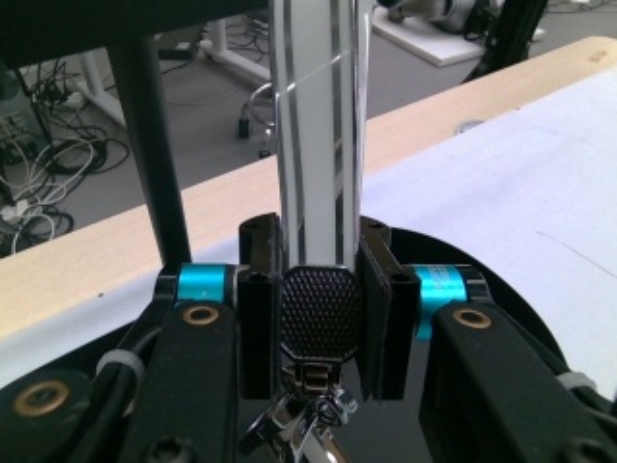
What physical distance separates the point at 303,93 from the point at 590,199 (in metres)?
0.320

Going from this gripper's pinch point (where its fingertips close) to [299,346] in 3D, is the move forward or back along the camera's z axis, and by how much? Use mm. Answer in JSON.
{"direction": "back", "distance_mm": 27}

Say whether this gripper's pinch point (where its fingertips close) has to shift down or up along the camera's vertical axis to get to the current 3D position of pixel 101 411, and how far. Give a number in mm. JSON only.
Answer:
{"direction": "down", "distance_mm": 17}

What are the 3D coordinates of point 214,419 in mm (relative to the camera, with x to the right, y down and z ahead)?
(-11, 22, 48)

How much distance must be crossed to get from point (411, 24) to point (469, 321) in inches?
98.03

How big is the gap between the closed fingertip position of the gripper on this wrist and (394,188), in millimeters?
226

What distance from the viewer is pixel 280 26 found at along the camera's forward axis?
0.085 meters

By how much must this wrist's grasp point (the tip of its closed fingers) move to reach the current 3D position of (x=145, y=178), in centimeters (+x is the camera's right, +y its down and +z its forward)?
(-5.1, -2.4, 1.5)

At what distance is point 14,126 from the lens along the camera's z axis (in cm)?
128.1

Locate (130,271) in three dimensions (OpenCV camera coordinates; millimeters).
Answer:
(-123, 27, 277)

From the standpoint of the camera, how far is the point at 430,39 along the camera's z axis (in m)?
2.107

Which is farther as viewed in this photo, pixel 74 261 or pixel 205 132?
pixel 205 132

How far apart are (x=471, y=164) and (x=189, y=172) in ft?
3.858

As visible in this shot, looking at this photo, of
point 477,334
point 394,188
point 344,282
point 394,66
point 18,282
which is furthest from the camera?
point 394,66

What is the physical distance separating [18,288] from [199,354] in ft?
0.880

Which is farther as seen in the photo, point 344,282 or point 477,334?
point 344,282

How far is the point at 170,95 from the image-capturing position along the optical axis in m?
1.728

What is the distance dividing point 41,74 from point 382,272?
6.611ft

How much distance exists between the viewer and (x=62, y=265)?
10.84 inches

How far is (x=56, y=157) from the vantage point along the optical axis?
141.6 cm

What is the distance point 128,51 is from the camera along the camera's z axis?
97mm

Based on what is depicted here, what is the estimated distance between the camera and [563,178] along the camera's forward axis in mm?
347

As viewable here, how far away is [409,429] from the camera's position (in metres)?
0.202

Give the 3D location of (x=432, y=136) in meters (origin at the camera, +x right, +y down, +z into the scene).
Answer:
(0.119, -0.092, 0.417)

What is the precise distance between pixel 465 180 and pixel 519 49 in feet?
3.909

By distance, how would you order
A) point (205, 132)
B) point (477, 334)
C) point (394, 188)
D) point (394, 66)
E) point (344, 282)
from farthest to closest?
point (394, 66) → point (205, 132) → point (394, 188) → point (344, 282) → point (477, 334)

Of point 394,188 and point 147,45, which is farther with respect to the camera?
point 394,188
